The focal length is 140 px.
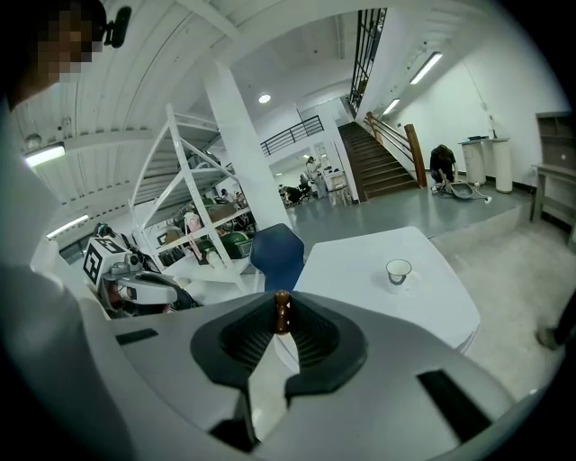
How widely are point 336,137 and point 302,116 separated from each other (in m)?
4.842

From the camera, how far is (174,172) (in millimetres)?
1376

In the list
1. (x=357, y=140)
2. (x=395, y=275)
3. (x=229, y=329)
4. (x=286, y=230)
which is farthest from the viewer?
(x=357, y=140)

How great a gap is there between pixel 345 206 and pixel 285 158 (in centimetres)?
496.7

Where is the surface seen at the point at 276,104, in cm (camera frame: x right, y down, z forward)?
(-52.3, -627.6, 550.6)

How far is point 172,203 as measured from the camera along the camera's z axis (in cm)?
127.4

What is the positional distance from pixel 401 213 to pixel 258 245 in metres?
1.948

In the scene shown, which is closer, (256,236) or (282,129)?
(256,236)

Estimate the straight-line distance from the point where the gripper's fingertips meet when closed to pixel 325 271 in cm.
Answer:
56.4

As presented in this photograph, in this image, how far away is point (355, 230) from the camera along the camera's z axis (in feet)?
5.853

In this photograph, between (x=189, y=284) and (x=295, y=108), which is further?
(x=295, y=108)

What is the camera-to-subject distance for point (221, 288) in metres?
1.744

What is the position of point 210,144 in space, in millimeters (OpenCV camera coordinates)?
(-861, -940, 1265)

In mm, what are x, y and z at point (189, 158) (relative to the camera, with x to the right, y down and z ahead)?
(-839, -605, 947)

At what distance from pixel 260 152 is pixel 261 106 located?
720.3cm

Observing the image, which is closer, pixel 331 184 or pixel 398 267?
pixel 398 267

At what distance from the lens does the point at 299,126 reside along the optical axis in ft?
19.351

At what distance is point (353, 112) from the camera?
15.914 feet

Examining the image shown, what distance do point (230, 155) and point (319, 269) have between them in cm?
118.2

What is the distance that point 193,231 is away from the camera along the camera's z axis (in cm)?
103.4

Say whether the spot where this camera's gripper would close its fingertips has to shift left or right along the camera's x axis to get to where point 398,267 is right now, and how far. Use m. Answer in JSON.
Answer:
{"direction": "right", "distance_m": 0.356}

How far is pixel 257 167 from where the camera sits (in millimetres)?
1174

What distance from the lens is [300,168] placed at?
6.714m

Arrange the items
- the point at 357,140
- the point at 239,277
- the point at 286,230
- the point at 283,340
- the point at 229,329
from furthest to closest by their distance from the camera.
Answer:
the point at 357,140
the point at 286,230
the point at 239,277
the point at 283,340
the point at 229,329

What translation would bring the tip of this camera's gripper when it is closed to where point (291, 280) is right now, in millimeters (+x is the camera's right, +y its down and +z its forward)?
(40, 364, 941)

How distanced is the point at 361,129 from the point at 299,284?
6542 millimetres

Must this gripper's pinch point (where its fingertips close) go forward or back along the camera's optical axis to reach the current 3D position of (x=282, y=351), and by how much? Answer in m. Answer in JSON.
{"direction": "forward", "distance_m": 0.306}
